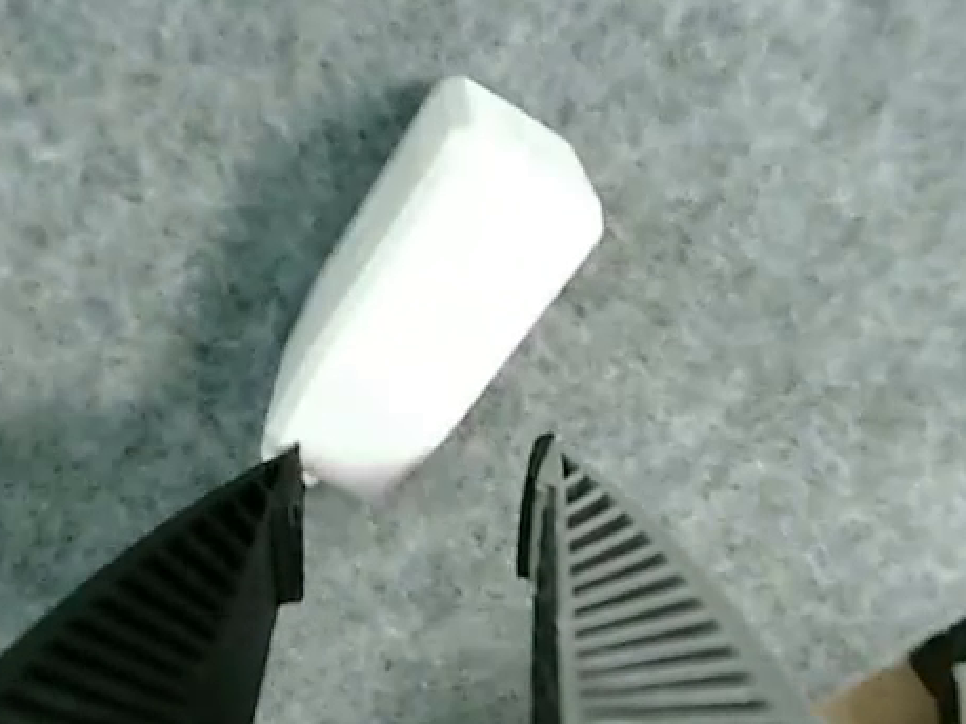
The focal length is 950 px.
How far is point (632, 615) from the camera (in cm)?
9.3
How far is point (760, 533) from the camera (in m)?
0.150
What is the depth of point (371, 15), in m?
0.120
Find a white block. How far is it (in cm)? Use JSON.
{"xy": [428, 291], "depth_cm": 11.5}
